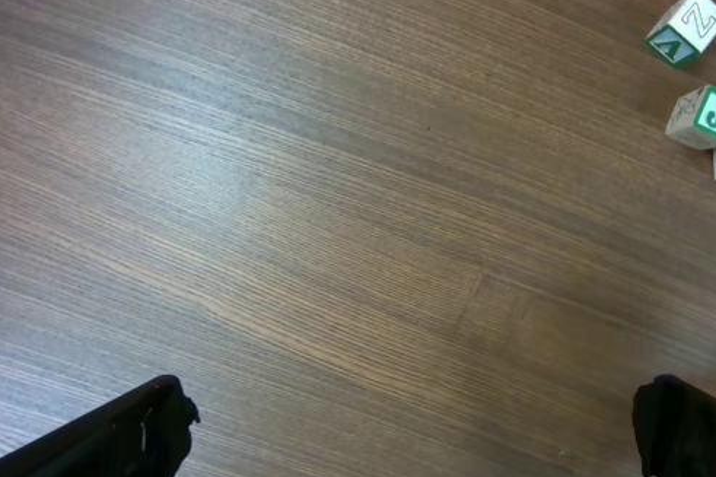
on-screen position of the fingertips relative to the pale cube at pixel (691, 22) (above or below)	below
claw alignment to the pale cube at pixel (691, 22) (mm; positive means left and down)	[-177, -61]
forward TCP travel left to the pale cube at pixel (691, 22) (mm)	263
